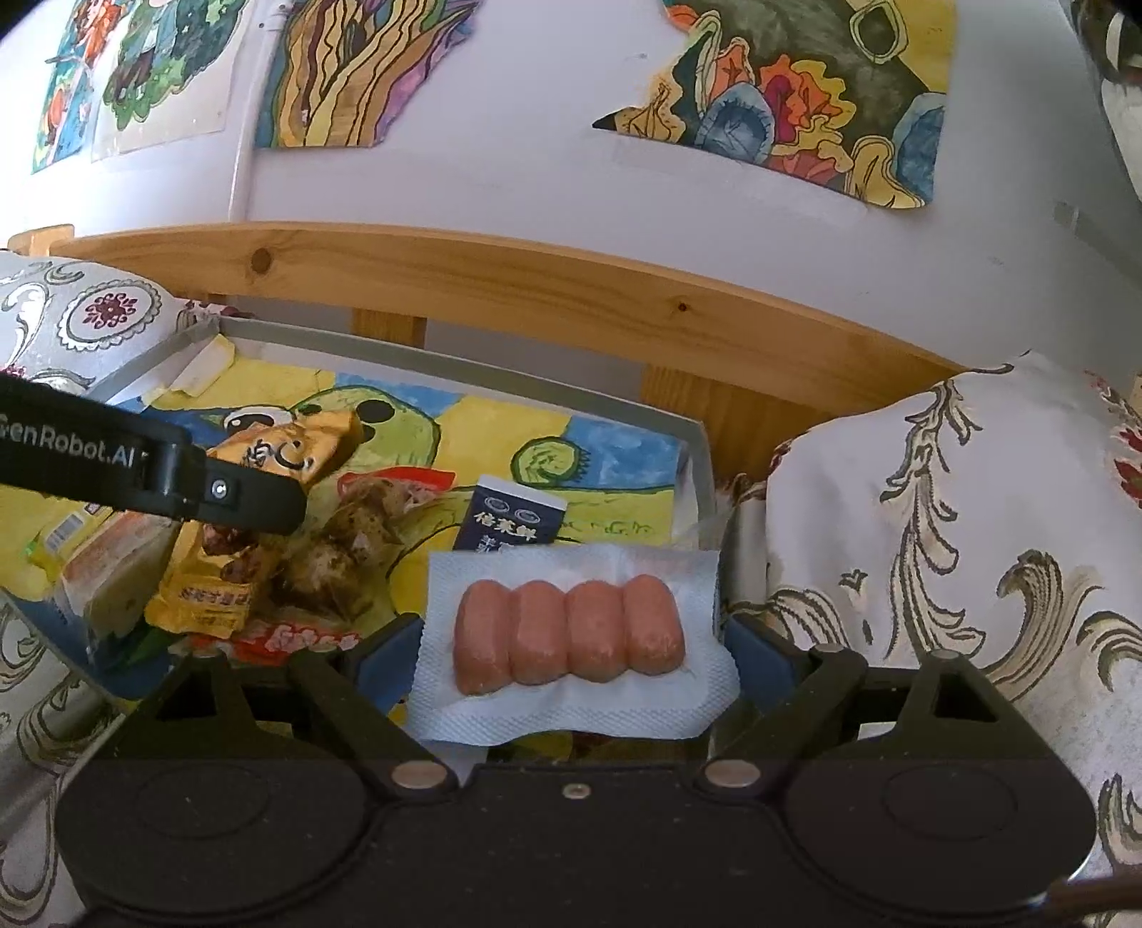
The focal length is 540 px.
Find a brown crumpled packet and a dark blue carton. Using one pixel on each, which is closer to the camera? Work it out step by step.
Brown crumpled packet: at (343, 557), depth ≈ 17.9 cm
Dark blue carton: at (514, 522), depth ≈ 24.2 cm
Comparison: 17.9 < 24.2
Answer: brown crumpled packet
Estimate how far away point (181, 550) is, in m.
0.149
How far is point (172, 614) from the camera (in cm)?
13.7
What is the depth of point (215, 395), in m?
0.287
